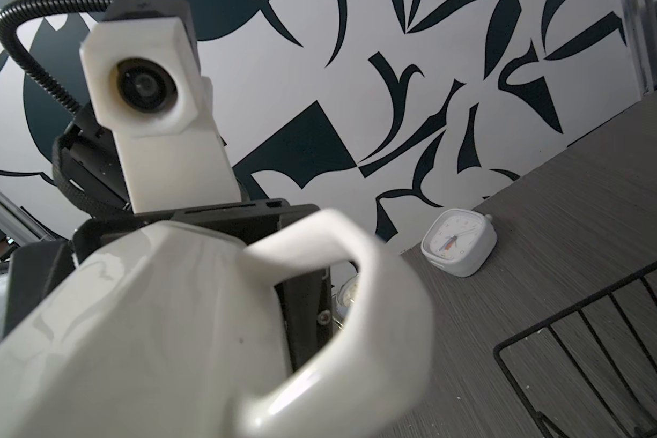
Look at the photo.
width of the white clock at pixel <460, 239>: 9.6 centimetres
